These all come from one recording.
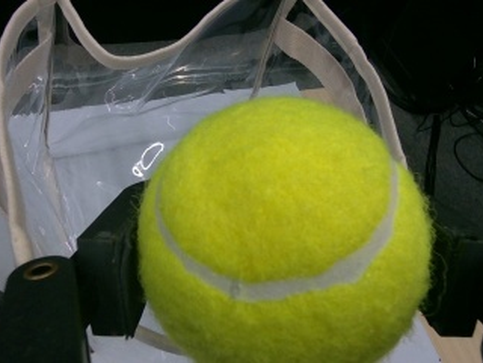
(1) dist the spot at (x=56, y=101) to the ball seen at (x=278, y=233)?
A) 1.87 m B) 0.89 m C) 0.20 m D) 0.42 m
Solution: D)
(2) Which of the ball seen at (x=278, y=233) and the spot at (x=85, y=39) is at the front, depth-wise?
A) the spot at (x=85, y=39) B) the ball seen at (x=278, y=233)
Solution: B)
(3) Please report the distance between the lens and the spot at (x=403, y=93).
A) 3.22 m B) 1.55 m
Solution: B)
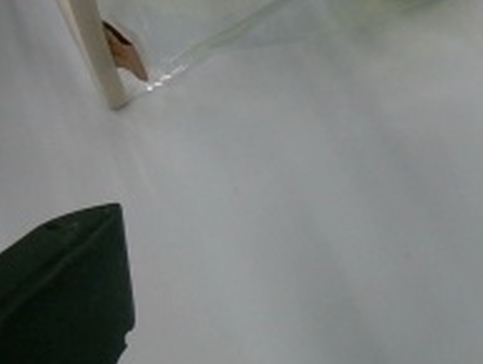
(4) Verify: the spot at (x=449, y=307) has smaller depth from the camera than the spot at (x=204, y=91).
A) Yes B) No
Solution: A)
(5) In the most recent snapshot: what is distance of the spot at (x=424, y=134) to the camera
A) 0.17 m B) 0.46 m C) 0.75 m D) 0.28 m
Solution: D)
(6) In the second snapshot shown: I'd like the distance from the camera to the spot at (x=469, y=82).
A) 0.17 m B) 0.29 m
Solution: B)
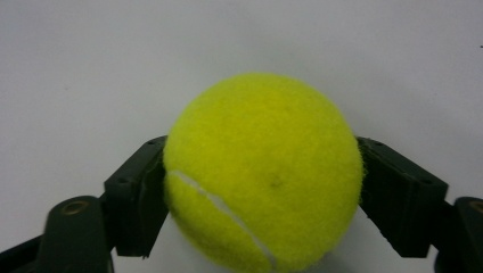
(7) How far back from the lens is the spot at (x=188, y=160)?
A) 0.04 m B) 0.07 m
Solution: B)
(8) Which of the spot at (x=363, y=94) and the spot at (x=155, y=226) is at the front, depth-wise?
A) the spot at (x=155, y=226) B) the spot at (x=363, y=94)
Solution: A)
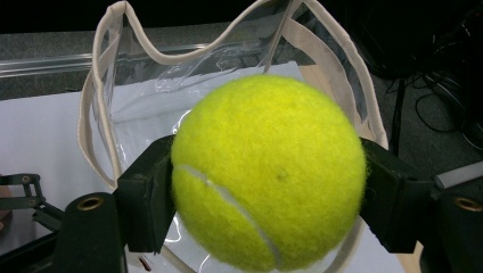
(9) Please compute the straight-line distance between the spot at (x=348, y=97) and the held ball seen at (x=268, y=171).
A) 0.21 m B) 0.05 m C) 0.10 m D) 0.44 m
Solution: A)
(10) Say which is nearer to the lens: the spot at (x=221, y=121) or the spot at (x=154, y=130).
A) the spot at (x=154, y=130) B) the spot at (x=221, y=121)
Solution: B)
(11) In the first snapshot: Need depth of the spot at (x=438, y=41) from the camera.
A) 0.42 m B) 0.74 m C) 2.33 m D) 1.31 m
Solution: D)
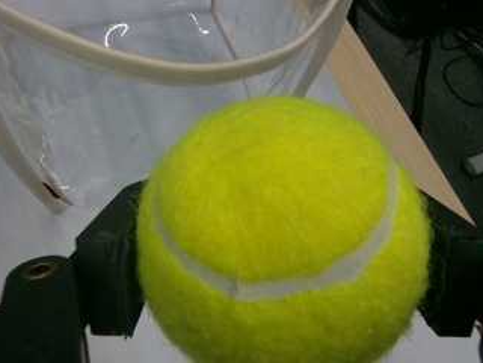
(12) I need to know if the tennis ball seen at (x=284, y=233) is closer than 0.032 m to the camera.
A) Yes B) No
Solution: B)
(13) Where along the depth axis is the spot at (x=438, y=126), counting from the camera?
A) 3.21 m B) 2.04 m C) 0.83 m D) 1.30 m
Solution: D)
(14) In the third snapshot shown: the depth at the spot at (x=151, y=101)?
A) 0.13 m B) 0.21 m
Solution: A)
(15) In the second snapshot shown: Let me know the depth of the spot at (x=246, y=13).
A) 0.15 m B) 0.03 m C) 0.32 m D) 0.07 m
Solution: C)
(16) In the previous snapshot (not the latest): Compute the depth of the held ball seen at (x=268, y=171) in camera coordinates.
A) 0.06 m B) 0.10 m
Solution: A)
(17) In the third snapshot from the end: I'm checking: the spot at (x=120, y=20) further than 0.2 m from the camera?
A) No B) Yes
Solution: A)
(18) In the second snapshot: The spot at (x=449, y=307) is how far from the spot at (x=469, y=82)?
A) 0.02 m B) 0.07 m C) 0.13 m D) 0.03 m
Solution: C)
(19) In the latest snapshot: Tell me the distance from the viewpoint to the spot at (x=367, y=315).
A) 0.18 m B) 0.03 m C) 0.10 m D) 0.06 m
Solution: D)
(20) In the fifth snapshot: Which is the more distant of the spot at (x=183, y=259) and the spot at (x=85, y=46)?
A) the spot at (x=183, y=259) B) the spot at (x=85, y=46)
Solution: B)
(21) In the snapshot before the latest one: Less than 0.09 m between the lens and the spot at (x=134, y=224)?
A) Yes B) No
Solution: A)
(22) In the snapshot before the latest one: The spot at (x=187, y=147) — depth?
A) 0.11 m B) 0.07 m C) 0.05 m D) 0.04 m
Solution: B)
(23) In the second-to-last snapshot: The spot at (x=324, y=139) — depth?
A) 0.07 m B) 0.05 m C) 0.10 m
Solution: A)
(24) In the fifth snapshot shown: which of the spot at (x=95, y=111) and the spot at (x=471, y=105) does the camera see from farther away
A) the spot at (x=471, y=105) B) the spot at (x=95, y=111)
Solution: A)
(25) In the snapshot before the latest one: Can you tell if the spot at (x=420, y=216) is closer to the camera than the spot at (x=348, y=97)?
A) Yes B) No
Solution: A)
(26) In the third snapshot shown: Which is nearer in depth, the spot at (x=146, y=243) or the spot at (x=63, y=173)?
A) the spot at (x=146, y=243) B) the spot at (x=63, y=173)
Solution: A)
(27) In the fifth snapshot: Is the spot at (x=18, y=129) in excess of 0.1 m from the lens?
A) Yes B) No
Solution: A)
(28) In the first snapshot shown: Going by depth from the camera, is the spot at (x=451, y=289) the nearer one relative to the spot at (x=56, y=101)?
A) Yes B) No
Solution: A)
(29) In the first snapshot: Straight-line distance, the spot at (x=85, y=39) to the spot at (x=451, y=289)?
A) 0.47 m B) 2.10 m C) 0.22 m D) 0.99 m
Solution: C)
